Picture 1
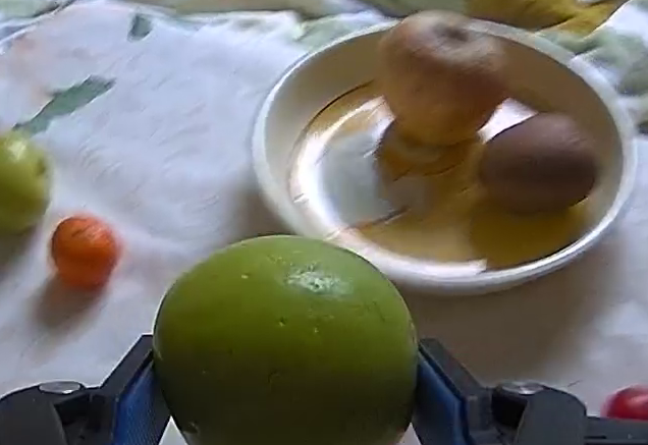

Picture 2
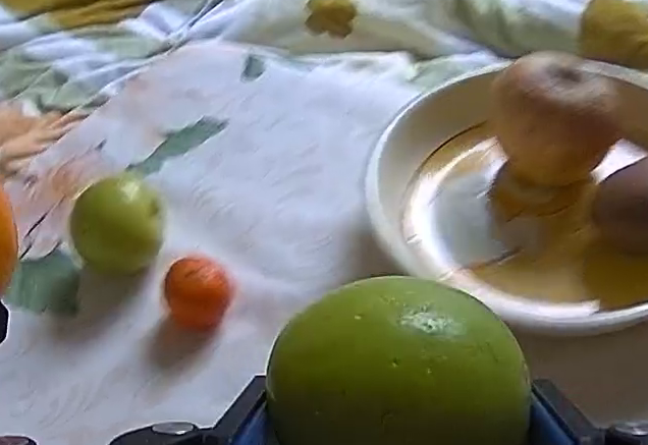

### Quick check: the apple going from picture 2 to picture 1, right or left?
left

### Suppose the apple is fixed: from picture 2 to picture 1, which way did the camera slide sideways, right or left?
right

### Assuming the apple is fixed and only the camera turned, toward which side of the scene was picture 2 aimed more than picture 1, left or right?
left

